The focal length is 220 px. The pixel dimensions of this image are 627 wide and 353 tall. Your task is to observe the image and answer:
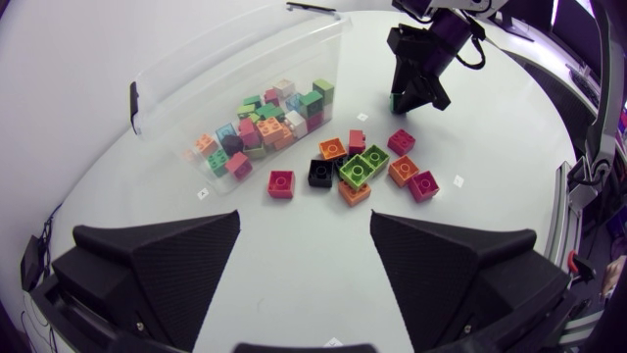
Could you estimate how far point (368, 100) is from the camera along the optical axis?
15.67 inches

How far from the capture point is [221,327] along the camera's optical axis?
0.671 ft

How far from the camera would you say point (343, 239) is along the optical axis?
0.851ft

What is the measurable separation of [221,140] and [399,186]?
0.788 feet

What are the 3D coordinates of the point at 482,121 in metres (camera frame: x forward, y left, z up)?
(0.337, -0.359, 0.078)

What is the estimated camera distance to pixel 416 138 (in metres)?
0.333

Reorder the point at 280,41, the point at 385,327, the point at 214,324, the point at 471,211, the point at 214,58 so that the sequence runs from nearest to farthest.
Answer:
the point at 385,327, the point at 214,324, the point at 471,211, the point at 214,58, the point at 280,41

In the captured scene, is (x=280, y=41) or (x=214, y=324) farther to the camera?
(x=280, y=41)

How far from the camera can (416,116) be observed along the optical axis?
362 millimetres

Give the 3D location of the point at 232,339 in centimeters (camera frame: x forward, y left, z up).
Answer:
(19.5, 8.7, -21.9)

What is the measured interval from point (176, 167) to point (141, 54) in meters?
0.338

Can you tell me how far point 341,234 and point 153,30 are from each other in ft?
2.014

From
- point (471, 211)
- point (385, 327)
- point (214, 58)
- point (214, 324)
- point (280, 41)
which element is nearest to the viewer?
point (385, 327)

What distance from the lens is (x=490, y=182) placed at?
0.264 meters

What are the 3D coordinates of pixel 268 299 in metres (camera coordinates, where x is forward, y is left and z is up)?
(0.225, 0.042, -0.166)

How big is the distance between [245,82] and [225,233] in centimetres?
16.7

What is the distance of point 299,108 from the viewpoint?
1.001 ft

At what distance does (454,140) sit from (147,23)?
2.356 ft

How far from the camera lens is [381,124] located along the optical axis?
36.0cm

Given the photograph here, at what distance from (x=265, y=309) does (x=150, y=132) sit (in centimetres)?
22.8

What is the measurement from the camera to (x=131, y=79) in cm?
42.4

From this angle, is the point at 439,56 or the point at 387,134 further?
the point at 387,134

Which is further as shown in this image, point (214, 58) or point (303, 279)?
point (214, 58)
